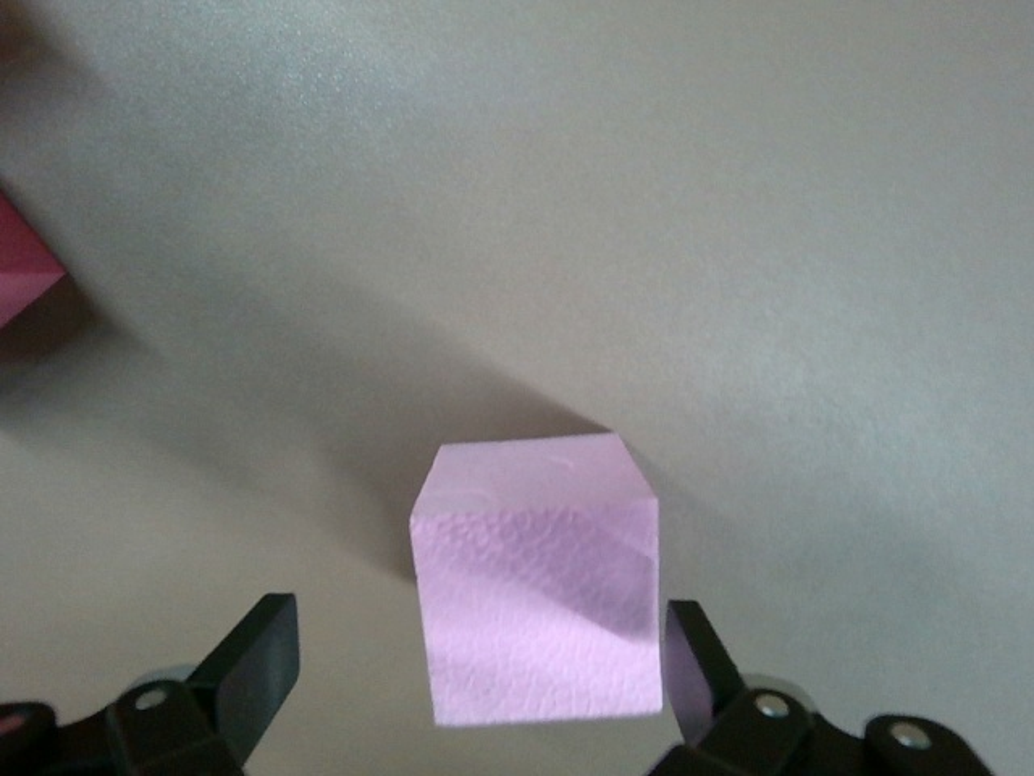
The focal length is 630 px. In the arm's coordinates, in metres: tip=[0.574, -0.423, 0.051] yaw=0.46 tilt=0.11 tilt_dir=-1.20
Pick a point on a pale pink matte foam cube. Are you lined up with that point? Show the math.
Pale pink matte foam cube: at (533, 532)
Spot straight below the gripper: (482, 631)
Offset right in the picture ≈ 0.013 m
Offset up in the picture ≈ 0.031 m
Picture right, in the arm's axes = (cos(yaw), sin(yaw)) = (cos(0.46), sin(0.46)) = (0.896, 0.444)
Picture up, in the arm's axes = (-sin(yaw), cos(yaw)) = (-0.444, 0.896)
Move = offset right × picture right + offset up × picture up = 0.013 × (0.896, 0.444) + 0.031 × (-0.444, 0.896) = (-0.002, 0.034) m
New position = tip + move = (0.574, -0.423) + (-0.002, 0.034) = (0.572, -0.389) m
Length of the move = √((-0.002)² + 0.034²) = 0.034 m
Lined up (within 0.02 m)? 0.034 ≥ 0.02, so no
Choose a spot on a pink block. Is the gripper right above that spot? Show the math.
Pink block: at (29, 270)
Spot straight below the gripper: (482, 631)
Offset right in the picture ≈ -0.139 m
Offset up in the picture ≈ 0.097 m
Picture right, in the arm's axes = (cos(yaw), sin(yaw)) = (cos(0.46), sin(0.46)) = (0.896, 0.444)
Picture up, in the arm's axes = (-sin(yaw), cos(yaw)) = (-0.444, 0.896)
Move = offset right × picture right + offset up × picture up = -0.139 × (0.896, 0.444) + 0.097 × (-0.444, 0.896) = (-0.168, 0.025) m
New position = tip + move = (0.574, -0.423) + (-0.168, 0.025) = (0.406, -0.398) m
Length of the move = √((-0.168)² + 0.025²) = 0.170 m
Lined up (within 0.02 m)? 0.170 ≥ 0.02, so no
